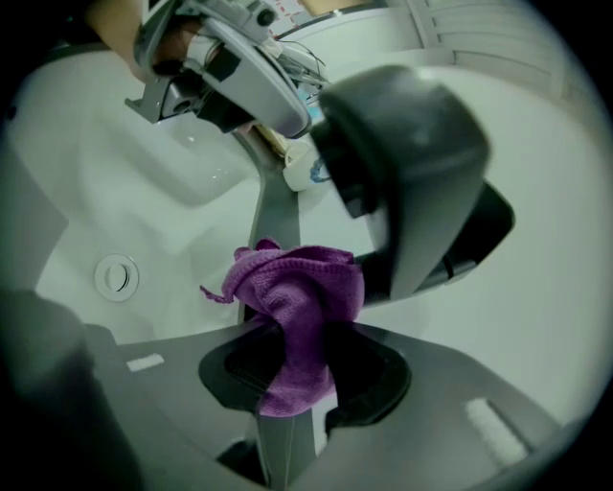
Camera distance of the spot at pixel (x=224, y=251)?
15.8 centimeters.
Could you estimate how far the purple cloth seen at (x=297, y=302) is from the camera?
7.9 centimeters.
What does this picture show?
A wrist or hand-held gripper camera looks down at a bunched purple cloth held in the gripper, with a white basin to the left.
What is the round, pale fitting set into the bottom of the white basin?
It is a drain.
Compare the depth of the spot at pixel (x=260, y=281) and the spot at pixel (x=269, y=129). Which is farther?
The spot at pixel (x=269, y=129).
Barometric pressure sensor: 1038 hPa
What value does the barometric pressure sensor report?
1038 hPa
Depth reading at the spot at pixel (x=215, y=239)?
16.9 centimeters.
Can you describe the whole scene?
The fisheye view looks past a dark gripper holding a crumpled purple cloth. A white basin with a round drain is on the left, and a pale surface fills the right side. Another grey and black device is visible near the top, along with a white cup-like object.
